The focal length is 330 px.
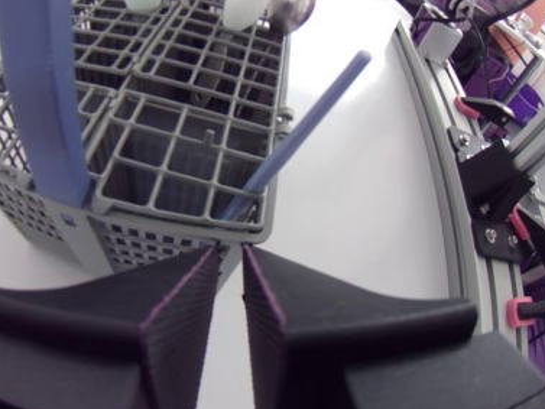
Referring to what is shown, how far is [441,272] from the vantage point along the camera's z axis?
0.282m

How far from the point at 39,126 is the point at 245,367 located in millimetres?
183

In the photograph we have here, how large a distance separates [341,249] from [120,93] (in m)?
0.201

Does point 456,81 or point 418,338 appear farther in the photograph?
point 456,81

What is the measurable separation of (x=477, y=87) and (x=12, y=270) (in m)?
1.909

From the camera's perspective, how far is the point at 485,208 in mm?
271

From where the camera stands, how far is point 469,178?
28.5cm

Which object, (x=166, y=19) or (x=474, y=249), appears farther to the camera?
(x=474, y=249)

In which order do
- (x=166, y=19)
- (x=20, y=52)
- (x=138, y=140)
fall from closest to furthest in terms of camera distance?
(x=20, y=52), (x=138, y=140), (x=166, y=19)

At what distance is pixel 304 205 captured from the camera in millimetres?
273

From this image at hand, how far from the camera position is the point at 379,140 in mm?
345

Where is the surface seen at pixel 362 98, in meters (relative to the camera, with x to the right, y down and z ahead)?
(0.112, -0.126, 0.376)

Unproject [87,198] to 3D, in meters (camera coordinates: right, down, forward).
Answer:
(-0.069, -0.001, 0.109)

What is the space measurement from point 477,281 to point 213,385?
0.737 feet

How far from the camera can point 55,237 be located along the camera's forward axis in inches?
6.54

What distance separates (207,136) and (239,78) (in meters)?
0.044

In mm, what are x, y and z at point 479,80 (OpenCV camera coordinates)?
(1104, -602, 1381)

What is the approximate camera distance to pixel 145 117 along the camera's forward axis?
13.5 centimetres

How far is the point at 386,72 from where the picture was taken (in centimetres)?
43.0

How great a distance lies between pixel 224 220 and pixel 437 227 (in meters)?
0.265

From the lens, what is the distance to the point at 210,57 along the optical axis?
0.503 feet

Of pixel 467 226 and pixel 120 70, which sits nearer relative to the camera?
pixel 120 70

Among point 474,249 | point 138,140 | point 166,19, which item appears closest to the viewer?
point 138,140
